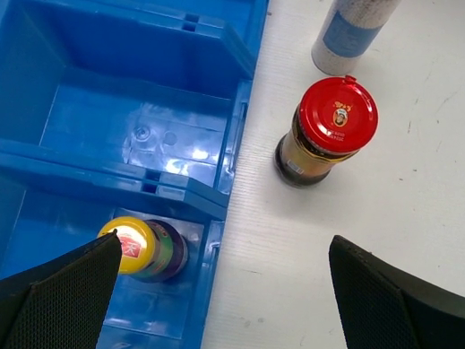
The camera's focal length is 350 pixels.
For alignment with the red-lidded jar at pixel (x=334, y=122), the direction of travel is right.
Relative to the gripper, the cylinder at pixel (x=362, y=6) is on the right.
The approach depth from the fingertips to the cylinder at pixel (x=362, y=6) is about 273 mm.
